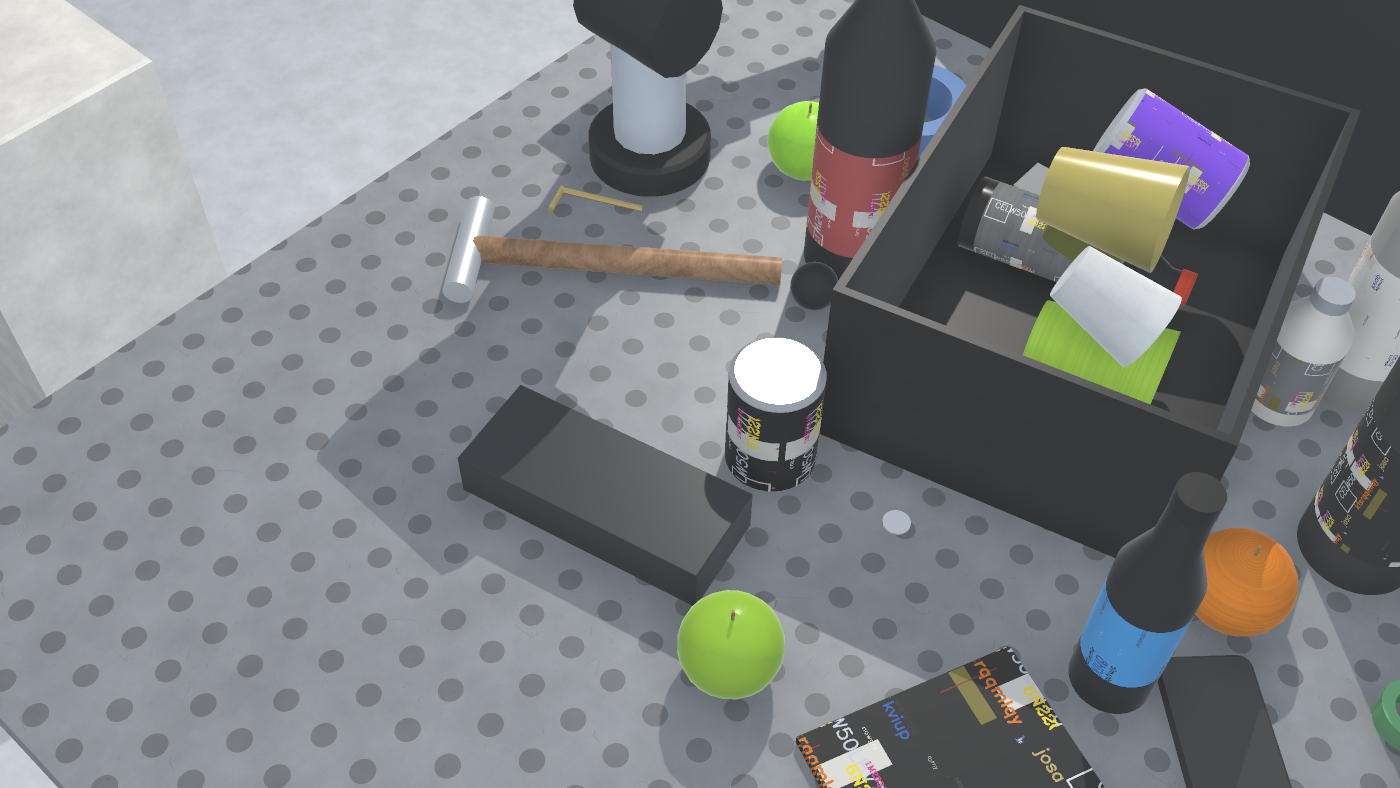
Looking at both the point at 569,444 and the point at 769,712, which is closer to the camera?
the point at 769,712

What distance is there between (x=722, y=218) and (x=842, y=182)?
177mm

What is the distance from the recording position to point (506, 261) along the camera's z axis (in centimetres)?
127.3

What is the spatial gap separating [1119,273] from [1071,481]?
161mm

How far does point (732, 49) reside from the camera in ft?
4.901

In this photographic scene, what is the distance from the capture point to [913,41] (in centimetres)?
109.0

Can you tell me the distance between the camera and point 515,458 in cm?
109.5

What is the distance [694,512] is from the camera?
1.066m

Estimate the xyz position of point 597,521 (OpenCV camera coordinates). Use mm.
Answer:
(-77, 95, 1059)

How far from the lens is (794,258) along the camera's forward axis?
4.262 ft

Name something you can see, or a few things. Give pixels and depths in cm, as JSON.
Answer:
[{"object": "cup", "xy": [1115, 304], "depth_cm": 106.4}, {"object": "box", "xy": [607, 493], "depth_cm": 107.6}]

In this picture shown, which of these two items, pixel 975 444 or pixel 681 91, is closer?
pixel 975 444

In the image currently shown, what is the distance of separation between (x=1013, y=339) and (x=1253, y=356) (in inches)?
8.38

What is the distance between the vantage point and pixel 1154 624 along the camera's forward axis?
0.918 metres

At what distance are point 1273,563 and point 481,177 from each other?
783 mm

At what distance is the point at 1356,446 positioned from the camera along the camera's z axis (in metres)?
1.015

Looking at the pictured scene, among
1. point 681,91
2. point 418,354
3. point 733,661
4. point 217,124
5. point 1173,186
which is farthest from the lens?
point 217,124

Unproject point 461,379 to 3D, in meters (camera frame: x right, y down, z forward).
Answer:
(-0.202, -0.012, 1.201)
